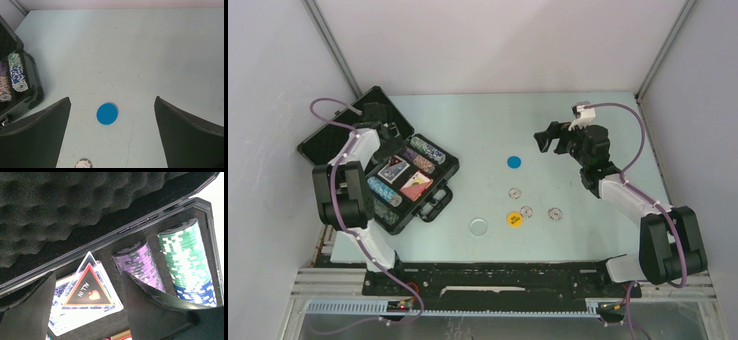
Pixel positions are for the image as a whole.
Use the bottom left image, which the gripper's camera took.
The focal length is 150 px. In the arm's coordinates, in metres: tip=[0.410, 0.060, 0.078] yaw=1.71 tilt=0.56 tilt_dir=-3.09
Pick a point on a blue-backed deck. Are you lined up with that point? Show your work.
Blue-backed deck: pixel (80, 317)
Where the gripper would land: (88, 274)
Error right in the picture: about -0.008 m
Error up in the picture: about -0.059 m
Picture right, in the arm's axes = (cos(yaw), sin(yaw)) = (cos(1.71), sin(1.71)) = (-0.139, 0.990)
Picture up, in the arm's axes = (-sin(yaw), cos(yaw)) = (-0.990, -0.139)
Move = error right * picture right + error up * picture up = -0.008 * (-0.139, 0.990) + (-0.059) * (-0.990, -0.139) = (0.060, 0.000) m
New position = tip + move = (0.410, 0.060) + (0.060, 0.000) = (0.470, 0.060) m
Distance to move = sqrt(0.060^2 + 0.000^2) = 0.060 m
Lined up (within 0.02 m)? 0.060 >= 0.02, so no
